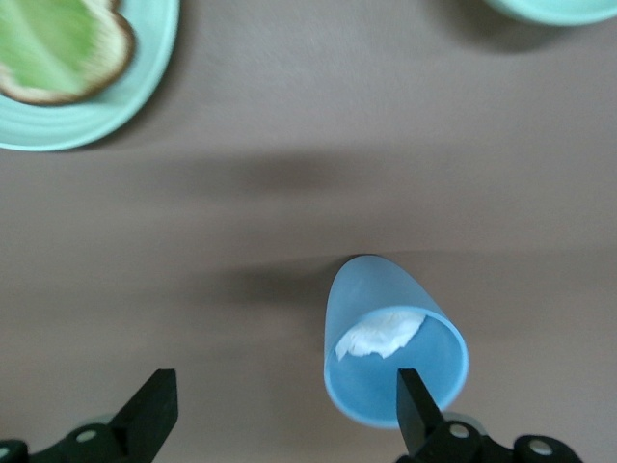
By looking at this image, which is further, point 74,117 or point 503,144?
point 503,144

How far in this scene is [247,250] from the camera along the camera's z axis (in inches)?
11.28

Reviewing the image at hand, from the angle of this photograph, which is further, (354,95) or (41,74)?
(354,95)

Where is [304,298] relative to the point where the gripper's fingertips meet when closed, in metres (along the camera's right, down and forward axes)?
(0.004, -0.012, 0.137)

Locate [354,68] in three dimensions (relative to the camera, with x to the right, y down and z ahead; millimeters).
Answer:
(28, -111, 248)

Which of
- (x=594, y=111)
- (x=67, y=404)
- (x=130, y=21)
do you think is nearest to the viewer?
(x=130, y=21)

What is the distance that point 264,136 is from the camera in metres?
0.260

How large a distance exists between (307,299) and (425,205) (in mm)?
118

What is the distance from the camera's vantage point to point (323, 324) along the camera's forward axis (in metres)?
0.309

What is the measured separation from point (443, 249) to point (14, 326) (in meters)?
0.350

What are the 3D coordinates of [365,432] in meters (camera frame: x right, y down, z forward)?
(0.051, 0.184, 0.348)

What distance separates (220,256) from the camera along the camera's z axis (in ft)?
0.943

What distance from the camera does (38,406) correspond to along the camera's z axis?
1.074 ft

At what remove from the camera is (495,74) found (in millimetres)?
251

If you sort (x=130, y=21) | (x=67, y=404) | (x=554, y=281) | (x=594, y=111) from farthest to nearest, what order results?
1. (x=67, y=404)
2. (x=554, y=281)
3. (x=594, y=111)
4. (x=130, y=21)

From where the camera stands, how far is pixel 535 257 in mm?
296

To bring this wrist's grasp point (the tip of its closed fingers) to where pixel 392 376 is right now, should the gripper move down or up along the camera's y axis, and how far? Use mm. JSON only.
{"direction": "down", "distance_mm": 32}

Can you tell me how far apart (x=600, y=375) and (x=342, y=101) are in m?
0.333

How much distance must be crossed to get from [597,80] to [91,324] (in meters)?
0.419

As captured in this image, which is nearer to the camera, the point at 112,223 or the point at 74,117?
the point at 74,117

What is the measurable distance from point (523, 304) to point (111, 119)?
0.340 m

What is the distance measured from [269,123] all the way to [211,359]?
0.200 m

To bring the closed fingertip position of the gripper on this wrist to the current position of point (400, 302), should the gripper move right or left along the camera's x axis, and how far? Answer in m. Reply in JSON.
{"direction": "right", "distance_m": 0.059}

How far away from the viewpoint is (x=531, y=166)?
0.272 m

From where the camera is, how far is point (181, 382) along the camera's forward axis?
0.324 m

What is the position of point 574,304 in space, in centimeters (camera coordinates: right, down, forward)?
(22.0, 5.8, 31.0)

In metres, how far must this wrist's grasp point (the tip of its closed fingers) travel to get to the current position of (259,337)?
0.152
